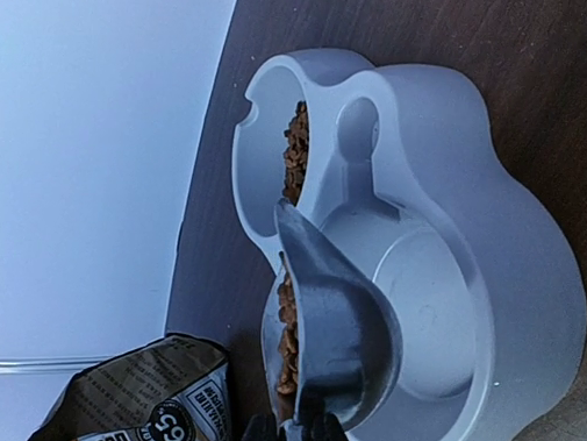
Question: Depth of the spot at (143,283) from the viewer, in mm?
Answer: It's about 861 millimeters away.

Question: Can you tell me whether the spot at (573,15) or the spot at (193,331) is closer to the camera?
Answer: The spot at (573,15) is closer.

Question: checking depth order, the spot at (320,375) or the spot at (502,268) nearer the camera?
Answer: The spot at (320,375) is closest.

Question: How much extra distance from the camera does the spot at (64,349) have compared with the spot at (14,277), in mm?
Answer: The spot at (64,349) sits 219 millimeters further back.

